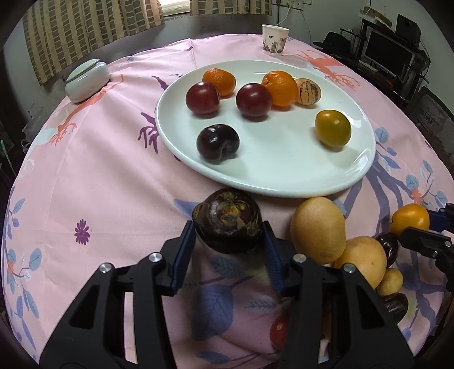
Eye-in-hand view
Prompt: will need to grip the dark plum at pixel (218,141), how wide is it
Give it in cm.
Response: I'd say 3.5 cm.

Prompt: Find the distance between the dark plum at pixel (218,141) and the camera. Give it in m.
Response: I'd say 0.134 m.

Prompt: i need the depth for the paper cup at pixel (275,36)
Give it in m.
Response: Maybe 0.302 m.

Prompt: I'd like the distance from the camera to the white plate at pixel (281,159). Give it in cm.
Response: About 15.5 cm.

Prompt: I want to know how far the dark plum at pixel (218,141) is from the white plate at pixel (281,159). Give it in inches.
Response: I'd say 2.4 in.

